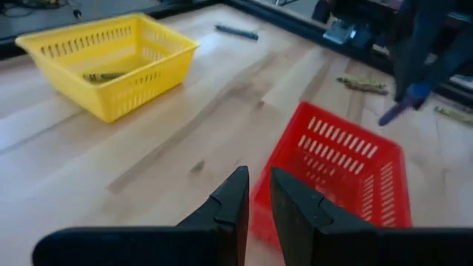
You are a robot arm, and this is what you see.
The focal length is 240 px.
Turning the image 90 degrees clockwise, in which half would the red basket @ (345, 161) land, top or bottom?
=> bottom
Splitting the image down the middle, would the right piece hold more or less of the yellow basket @ (123, 46) than the left piece?
=> less
Is the red basket @ (345, 161) neither left of the centre nor in the exact middle of the photo?
=> yes
